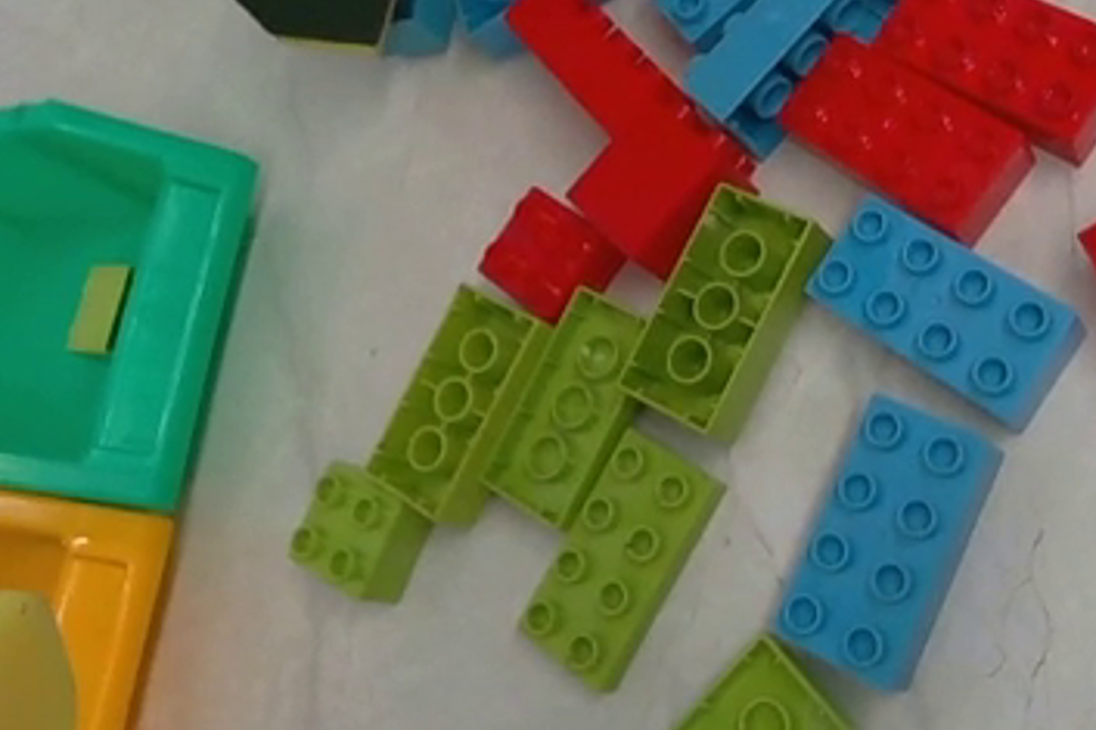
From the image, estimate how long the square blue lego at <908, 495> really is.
6.3cm
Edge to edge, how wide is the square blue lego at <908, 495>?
3.4cm
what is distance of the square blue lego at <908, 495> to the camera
29.3cm
